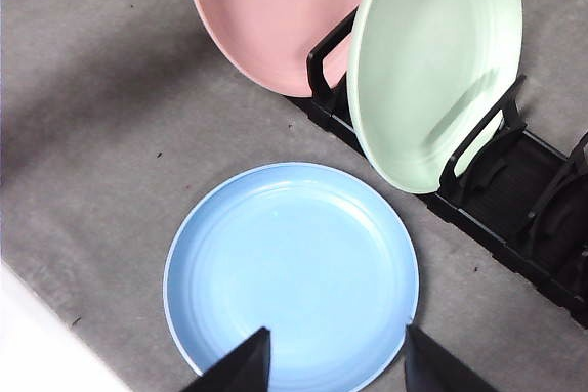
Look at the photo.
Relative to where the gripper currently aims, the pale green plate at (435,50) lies 80 mm to the right and 73 mm up.
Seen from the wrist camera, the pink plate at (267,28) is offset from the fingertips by 59 mm to the left.
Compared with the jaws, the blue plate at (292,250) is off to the left.
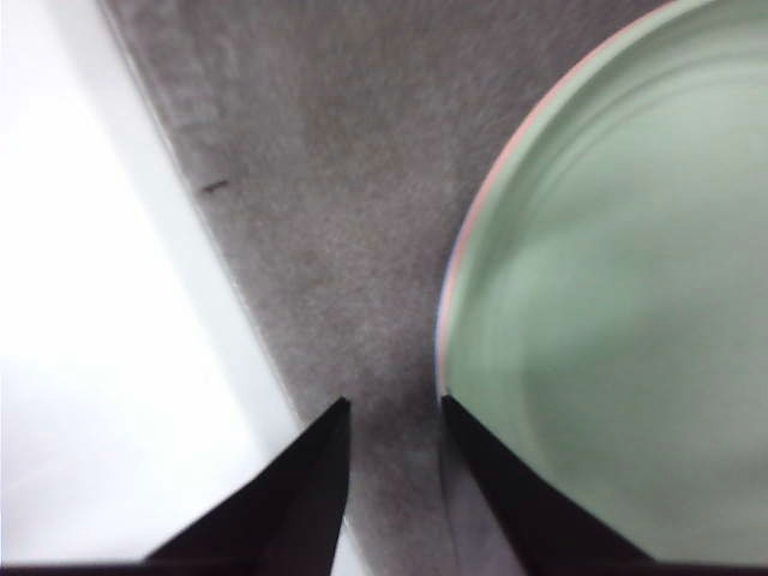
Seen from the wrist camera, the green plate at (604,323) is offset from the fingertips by 68 mm to the right.
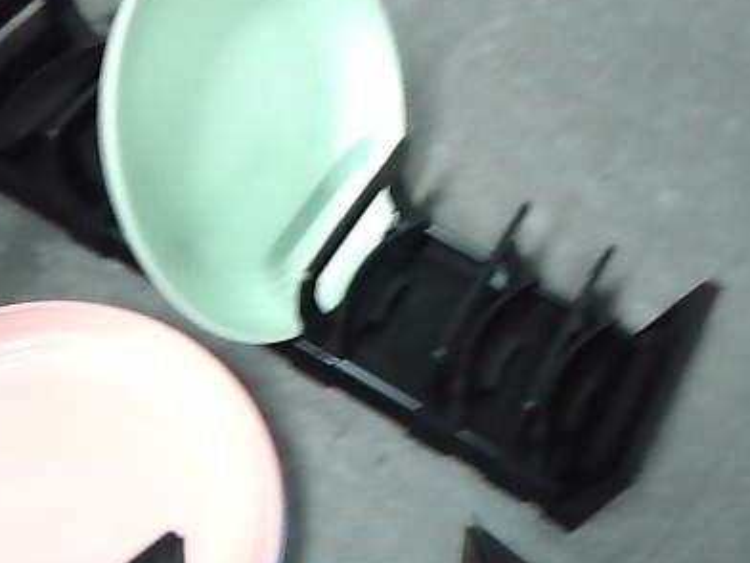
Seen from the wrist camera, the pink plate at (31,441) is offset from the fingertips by 141 mm to the left.
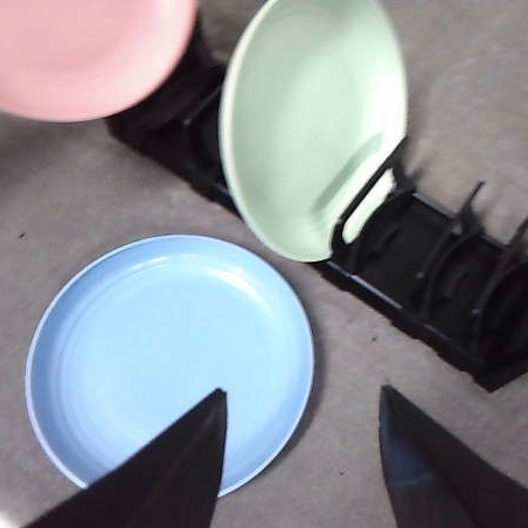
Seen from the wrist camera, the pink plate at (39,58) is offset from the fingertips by 172 mm to the left.
